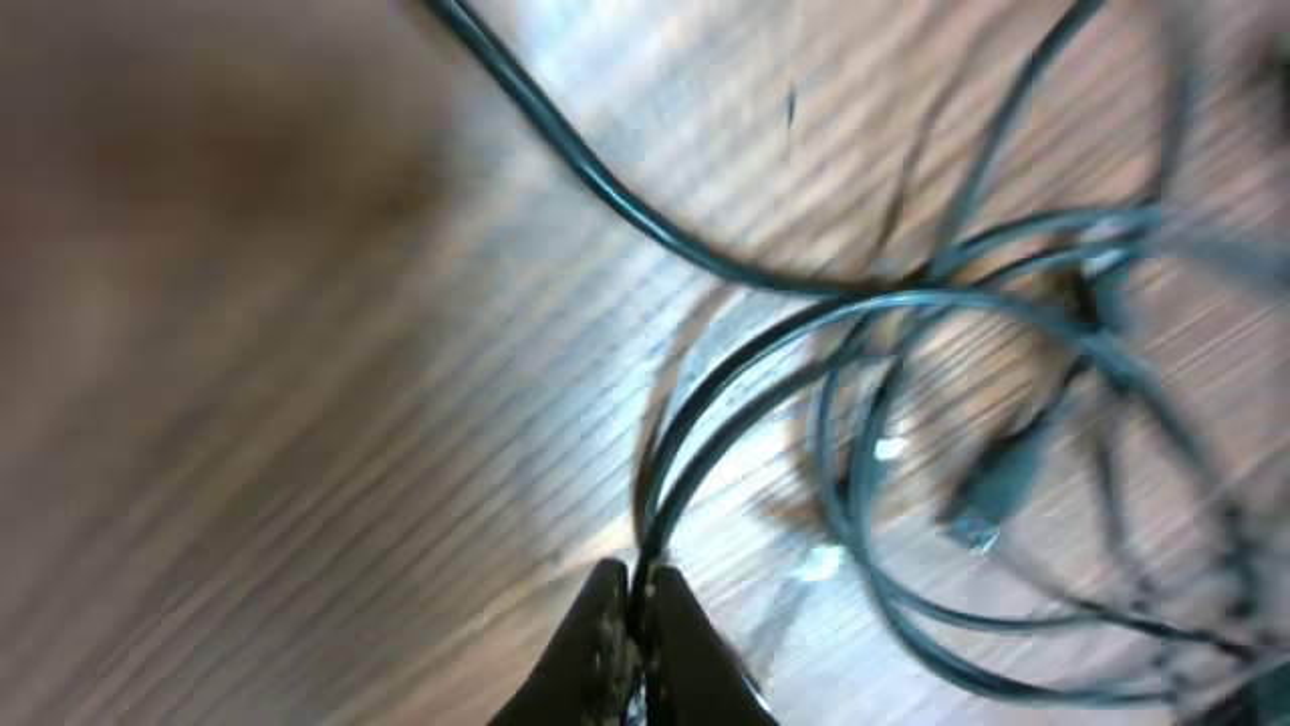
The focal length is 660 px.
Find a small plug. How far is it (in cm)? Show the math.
Location: (992, 493)
Endpoints: (959, 544), (1042, 415)
Size in the image = √((1042 - 959)² + (544 - 415)²) = 153 px
Physical size ≈ 5.1 cm
Depth = focal length · physical size / size in the image = 660 · 5.1 / 153 = 22.0 cm
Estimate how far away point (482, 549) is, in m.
0.161
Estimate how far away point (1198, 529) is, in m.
0.266
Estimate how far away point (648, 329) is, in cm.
14.6
